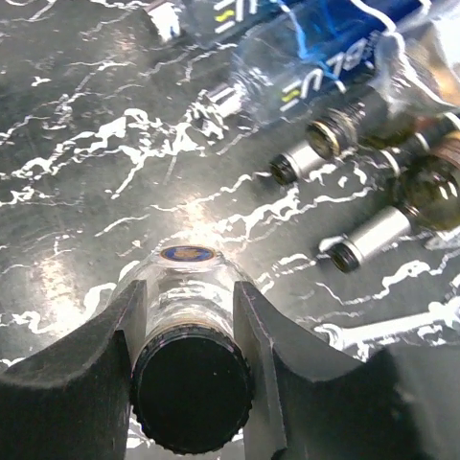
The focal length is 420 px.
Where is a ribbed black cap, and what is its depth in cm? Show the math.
Position in the image: (190, 392)
Edges: (130, 389), (251, 389)
Size in pixels = 251 − 130 = 121 px
Real size ≈ 2.7 cm
Depth = focal length × real size / size in pixels = 420 × 2.7 / 121 = 9.4 cm
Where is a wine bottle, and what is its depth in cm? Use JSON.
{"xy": [455, 50], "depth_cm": 25.4}
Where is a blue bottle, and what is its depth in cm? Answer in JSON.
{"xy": [303, 53], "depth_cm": 35.2}
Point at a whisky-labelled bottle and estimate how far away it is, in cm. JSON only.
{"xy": [438, 194], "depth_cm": 36.0}
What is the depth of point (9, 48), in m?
0.400
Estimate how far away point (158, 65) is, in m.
0.412
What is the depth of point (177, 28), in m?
0.363
